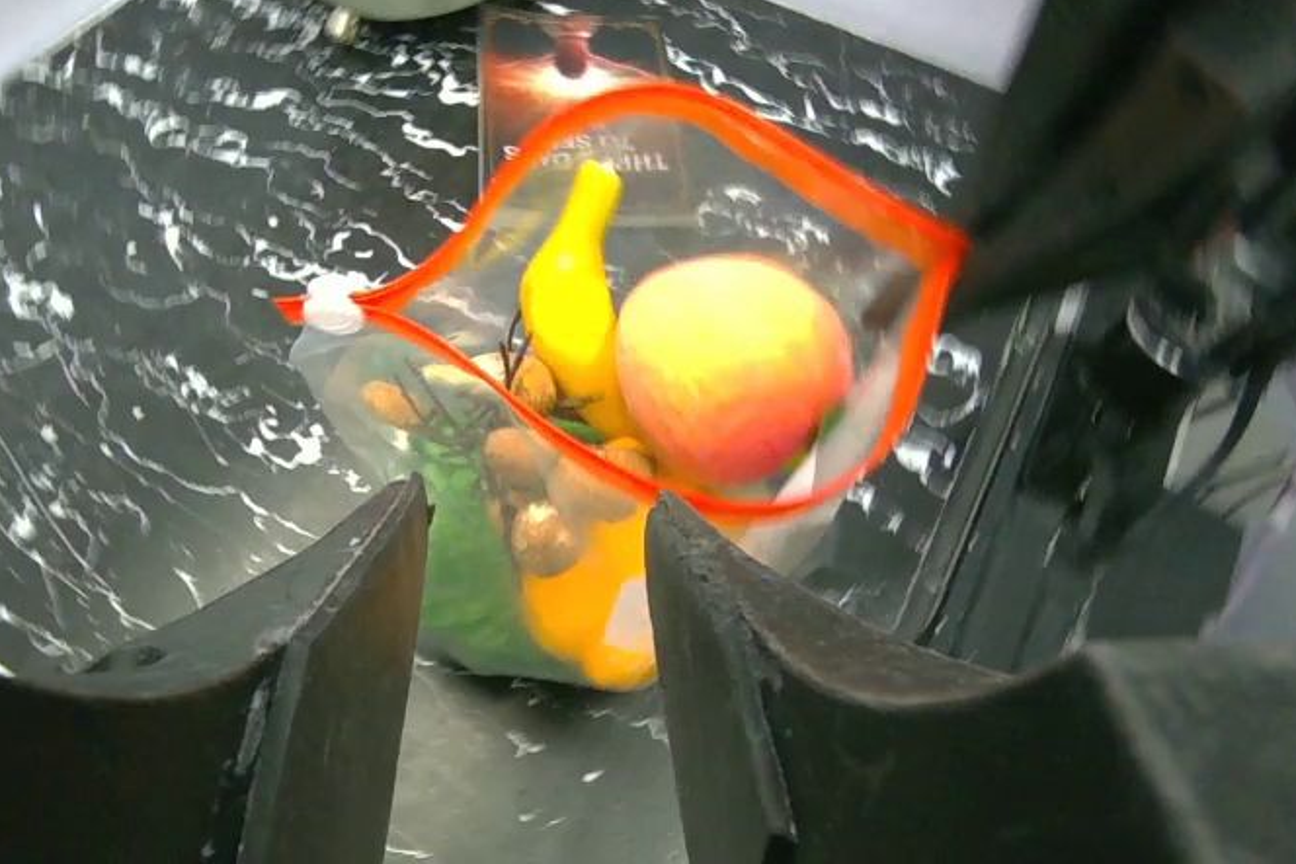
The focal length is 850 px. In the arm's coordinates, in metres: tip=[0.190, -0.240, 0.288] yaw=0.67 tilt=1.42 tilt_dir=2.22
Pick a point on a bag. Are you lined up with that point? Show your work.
Bag: pixel (617, 352)
Spot straight below the gripper: (482, 759)
Gap right in the image: about 0.033 m
Gap up in the image: about 0.094 m
Image right, in the arm's axes = (cos(yaw), sin(yaw)) = (cos(0.67), sin(0.67)) = (0.784, 0.621)
Image up, in the arm's axes = (-sin(yaw), cos(yaw)) = (-0.621, 0.784)
Move = gap right * image right + gap up * image up = 0.033 * (0.784, 0.621) + 0.094 * (-0.621, 0.784) = (-0.033, 0.094) m
New position = tip + move = (0.190, -0.240) + (-0.033, 0.094) = (0.157, -0.146) m
Length of the move = sqrt((-0.033)^2 + 0.094^2) = 0.100 m
Lined up (within 0.02 m)? 0.100 >= 0.02, so no
